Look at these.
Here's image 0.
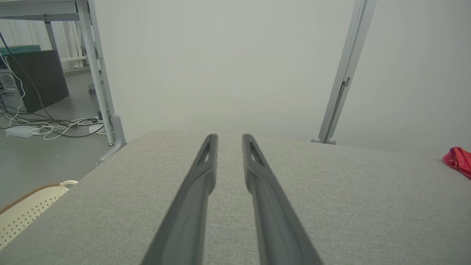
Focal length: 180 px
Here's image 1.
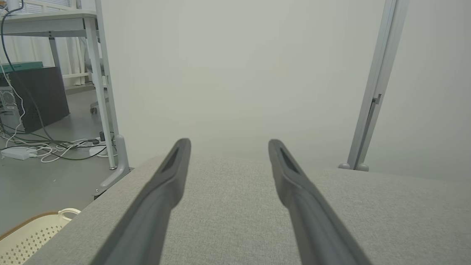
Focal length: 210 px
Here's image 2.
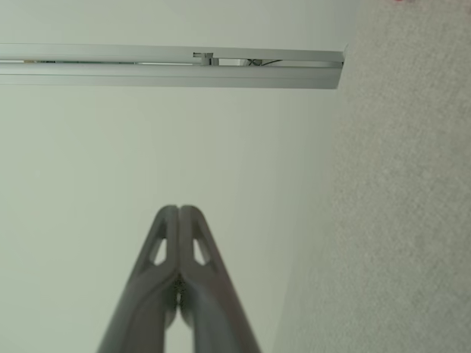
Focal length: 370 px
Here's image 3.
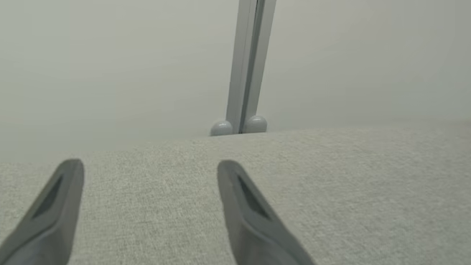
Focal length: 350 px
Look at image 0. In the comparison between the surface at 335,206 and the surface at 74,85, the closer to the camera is the surface at 335,206.
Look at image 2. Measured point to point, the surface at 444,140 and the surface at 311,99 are 51 cm apart.
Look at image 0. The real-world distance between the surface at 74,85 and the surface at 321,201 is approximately 299 cm.
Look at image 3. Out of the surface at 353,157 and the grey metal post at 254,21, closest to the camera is the surface at 353,157.
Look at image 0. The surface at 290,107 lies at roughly 74 cm from the camera.
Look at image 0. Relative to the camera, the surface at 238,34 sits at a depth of 66 cm.
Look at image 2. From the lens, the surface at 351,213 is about 33 cm away.
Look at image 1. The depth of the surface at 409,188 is 40 cm.
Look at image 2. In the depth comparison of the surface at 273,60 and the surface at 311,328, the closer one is the surface at 311,328.
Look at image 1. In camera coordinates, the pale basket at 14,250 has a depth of 52 cm.
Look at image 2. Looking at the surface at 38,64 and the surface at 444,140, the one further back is the surface at 38,64.
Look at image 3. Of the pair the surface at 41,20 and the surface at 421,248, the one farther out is the surface at 41,20.
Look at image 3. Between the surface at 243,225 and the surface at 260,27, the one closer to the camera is the surface at 243,225.
